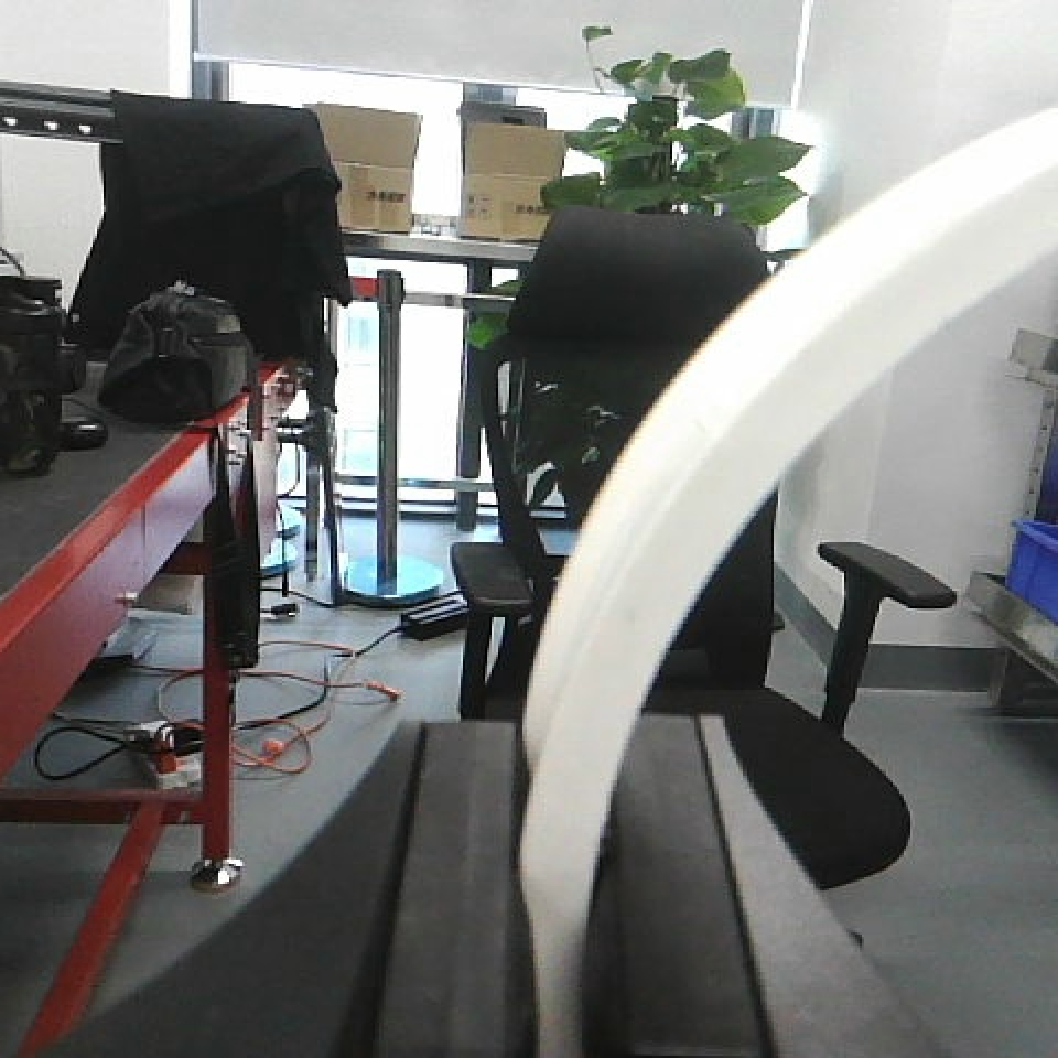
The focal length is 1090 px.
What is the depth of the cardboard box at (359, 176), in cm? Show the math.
Physical span ≈ 28.4 cm
Opposite edges: (355, 228), (366, 108)
Apparent span = √((366 − 355)² + (228 − 108)²) = 121 px
Distance from the camera = focal length × physical span / apparent span = 1090 × 28.4 / 121 = 255.8 cm
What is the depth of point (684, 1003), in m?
0.07
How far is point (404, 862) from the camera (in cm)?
8.3
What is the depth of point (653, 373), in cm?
166.1
